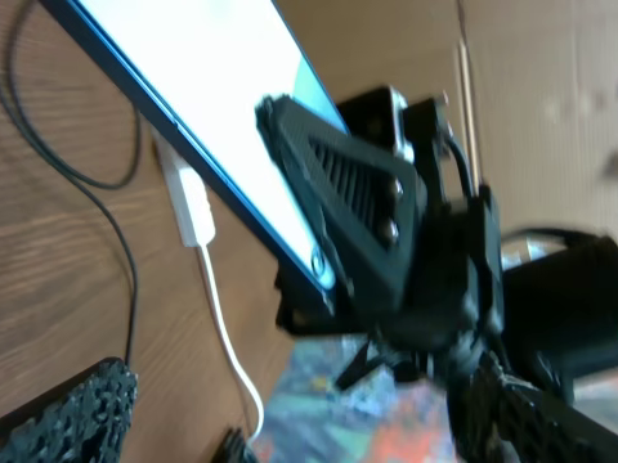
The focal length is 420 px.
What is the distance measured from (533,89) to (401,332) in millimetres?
798

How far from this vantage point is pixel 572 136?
79.6 centimetres

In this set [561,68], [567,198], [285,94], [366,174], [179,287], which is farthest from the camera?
[567,198]

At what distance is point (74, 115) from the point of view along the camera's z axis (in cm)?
40.4

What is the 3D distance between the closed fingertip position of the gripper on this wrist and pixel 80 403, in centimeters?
4.5

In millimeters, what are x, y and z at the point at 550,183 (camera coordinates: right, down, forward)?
(477, -95, 825)

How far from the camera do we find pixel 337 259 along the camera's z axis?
5.90 inches

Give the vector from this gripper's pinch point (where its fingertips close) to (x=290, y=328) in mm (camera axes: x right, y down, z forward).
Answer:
(-7, 12, 104)

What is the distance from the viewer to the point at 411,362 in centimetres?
21.0

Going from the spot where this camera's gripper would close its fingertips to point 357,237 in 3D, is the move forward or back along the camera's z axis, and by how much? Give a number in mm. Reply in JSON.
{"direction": "forward", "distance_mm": 50}

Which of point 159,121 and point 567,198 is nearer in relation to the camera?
point 159,121

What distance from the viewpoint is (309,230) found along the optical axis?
0.146 metres

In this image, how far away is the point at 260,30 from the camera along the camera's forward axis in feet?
0.448

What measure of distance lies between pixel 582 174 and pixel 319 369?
28.53 inches

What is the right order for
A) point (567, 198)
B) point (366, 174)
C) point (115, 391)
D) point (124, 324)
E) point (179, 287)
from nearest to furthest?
point (115, 391)
point (366, 174)
point (124, 324)
point (179, 287)
point (567, 198)

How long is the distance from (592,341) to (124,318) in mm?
406

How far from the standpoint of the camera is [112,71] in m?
0.096

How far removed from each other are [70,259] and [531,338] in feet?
1.209

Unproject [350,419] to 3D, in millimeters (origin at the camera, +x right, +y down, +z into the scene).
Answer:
(108, 487, 1077)

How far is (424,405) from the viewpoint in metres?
1.029

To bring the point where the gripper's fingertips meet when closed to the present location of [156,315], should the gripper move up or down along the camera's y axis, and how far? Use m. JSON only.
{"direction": "down", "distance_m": 0.065}

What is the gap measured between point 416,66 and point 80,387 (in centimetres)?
86.8

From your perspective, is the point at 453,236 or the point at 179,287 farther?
the point at 179,287

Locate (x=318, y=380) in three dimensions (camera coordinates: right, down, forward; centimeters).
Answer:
(2.4, 37.8, 106.3)

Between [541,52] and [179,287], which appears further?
[541,52]

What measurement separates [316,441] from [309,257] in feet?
3.668

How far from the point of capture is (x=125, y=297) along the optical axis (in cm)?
44.0
